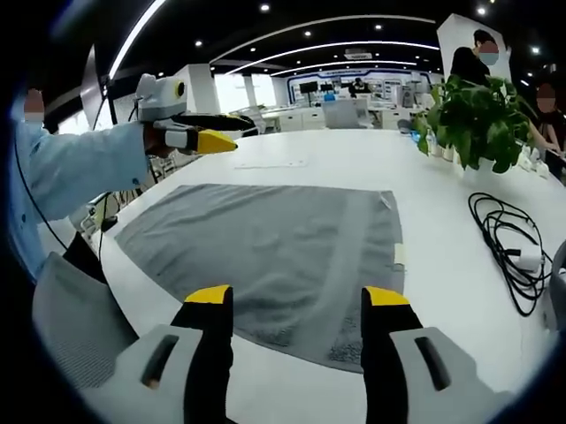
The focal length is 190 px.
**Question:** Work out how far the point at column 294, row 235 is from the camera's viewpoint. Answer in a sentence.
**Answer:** The point at column 294, row 235 sits about 29.5 centimeters away.

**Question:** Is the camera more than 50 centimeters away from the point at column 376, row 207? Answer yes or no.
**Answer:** No

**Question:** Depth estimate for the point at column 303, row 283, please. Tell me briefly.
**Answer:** Approximately 21.5 centimeters.

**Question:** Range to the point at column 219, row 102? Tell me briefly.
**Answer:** Roughly 494.9 centimeters from the viewpoint.

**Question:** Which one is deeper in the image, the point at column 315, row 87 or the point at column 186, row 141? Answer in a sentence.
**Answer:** My answer is the point at column 315, row 87.

